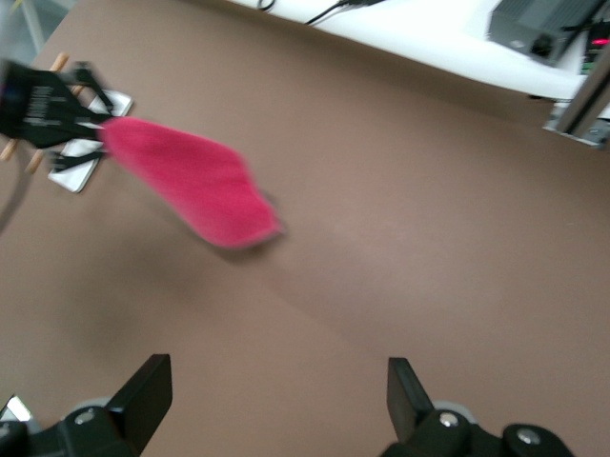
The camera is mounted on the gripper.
Question: Is the point near [74, 177] less than 60 centimetres away from where the picture was taken? (yes/no)
Answer: No

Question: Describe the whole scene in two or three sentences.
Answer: The view looks over a plain brown surface, with two black gripper fingers reaching in from the bottom edge. At the upper left, another black robotic device is next to a bright pink cloth, with a white object and some wooden rods behind it. Along the top there is a white area with dark cables and some grey equipment.

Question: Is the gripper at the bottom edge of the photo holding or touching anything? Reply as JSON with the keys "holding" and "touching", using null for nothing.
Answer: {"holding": null, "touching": null}

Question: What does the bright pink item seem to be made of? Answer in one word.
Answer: Fabric

Question: Please compute the straight-line distance between the point near [74, 177] and the surface at [332, 398].
Answer: Roughly 72.3 centimetres

